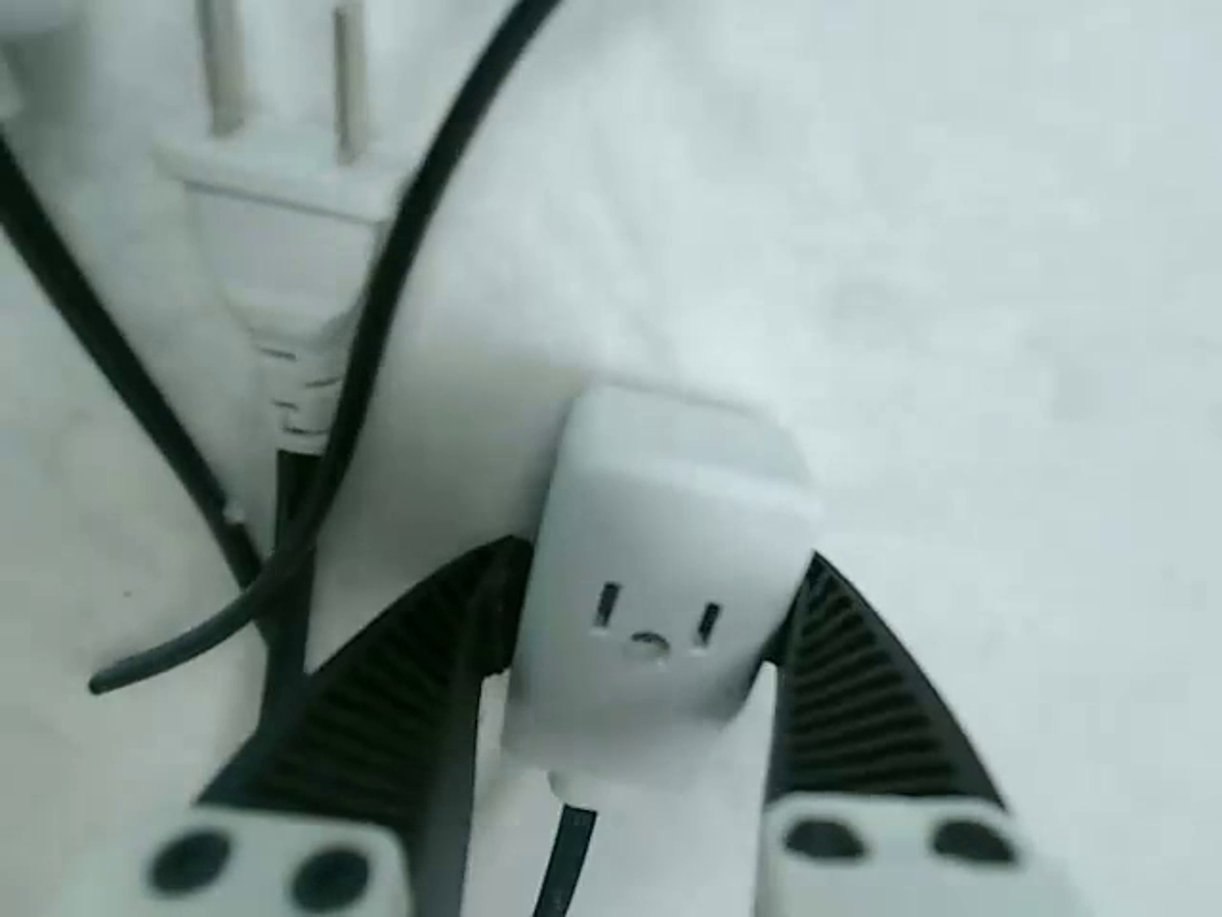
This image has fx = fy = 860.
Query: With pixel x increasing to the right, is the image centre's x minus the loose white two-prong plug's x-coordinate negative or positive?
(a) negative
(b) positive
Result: (b)
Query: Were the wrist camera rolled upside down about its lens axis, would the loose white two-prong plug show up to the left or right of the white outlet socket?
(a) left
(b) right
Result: (b)
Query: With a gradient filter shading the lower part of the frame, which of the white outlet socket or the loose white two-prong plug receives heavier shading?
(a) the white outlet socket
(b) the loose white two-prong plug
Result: (a)
